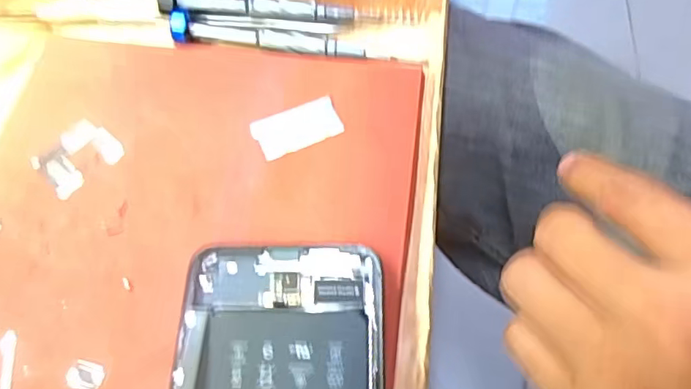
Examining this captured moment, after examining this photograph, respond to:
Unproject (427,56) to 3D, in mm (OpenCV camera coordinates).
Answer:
(42, -70, 263)

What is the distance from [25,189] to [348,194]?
14.4 cm

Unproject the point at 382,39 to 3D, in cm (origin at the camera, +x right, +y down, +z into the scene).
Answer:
(1.9, -8.0, 26.7)

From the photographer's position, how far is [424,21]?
0.901 feet

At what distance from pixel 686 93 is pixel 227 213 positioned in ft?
4.63

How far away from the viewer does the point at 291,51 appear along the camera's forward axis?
260 mm

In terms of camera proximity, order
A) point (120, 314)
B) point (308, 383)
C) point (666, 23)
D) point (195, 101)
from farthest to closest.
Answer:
point (666, 23), point (195, 101), point (120, 314), point (308, 383)

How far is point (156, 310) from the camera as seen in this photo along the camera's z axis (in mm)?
203

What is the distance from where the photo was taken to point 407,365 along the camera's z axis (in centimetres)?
19.8

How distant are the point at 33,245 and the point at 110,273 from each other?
3.7 centimetres

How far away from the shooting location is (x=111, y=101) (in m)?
0.25

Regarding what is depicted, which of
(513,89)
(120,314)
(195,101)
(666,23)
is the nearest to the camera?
(120,314)

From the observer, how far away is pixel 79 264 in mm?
214

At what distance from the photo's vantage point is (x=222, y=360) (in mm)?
188

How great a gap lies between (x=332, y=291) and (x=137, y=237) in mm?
86

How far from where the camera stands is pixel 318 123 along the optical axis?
0.24 m

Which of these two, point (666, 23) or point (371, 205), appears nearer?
point (371, 205)

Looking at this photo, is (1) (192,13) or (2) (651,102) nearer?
(1) (192,13)

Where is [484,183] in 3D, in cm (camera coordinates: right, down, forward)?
(9.5, -0.7, 35.4)

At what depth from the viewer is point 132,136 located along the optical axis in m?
0.24

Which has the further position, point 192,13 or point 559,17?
point 559,17

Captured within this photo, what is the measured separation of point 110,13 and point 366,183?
6.77 inches

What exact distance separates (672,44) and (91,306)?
4.600 feet
